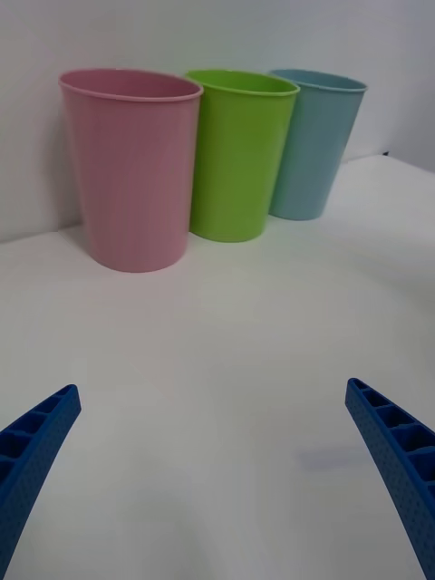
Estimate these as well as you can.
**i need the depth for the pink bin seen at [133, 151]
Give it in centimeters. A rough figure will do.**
39

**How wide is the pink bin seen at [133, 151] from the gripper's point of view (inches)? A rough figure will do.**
6

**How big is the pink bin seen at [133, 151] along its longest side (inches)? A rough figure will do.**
10

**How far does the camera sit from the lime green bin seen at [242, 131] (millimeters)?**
468

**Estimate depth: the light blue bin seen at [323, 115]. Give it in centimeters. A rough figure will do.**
55

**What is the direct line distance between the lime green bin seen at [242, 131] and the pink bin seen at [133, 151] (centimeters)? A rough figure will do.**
16

